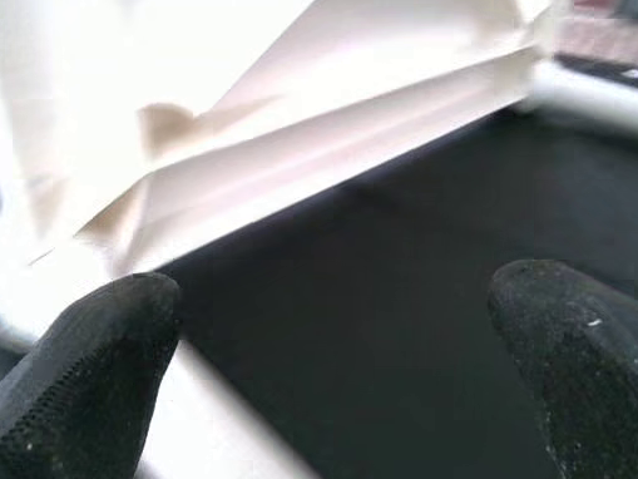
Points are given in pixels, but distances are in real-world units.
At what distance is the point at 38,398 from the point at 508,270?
0.271ft

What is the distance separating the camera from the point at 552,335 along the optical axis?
8.0 cm

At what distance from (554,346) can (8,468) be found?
0.075 meters

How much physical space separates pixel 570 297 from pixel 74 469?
0.239 ft

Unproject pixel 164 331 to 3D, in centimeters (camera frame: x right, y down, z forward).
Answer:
(-2.7, 1.6, 8.8)

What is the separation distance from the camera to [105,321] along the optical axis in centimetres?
7.5

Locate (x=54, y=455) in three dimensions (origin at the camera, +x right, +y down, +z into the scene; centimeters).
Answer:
(-3.2, 2.6, 6.0)

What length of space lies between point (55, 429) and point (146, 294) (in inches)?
1.14

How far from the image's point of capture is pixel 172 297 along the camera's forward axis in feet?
0.309

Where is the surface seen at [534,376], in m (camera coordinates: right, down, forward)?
(0.035, 0.022, 0.085)

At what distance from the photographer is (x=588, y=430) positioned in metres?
0.073

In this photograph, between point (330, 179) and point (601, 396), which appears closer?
point (601, 396)

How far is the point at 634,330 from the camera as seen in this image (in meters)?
0.069

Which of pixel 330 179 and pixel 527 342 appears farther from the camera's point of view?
pixel 330 179

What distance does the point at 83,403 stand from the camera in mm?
65

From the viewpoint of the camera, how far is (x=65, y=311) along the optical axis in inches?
3.04

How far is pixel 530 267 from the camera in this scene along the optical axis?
93 millimetres

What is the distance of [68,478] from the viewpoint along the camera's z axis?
0.062 metres
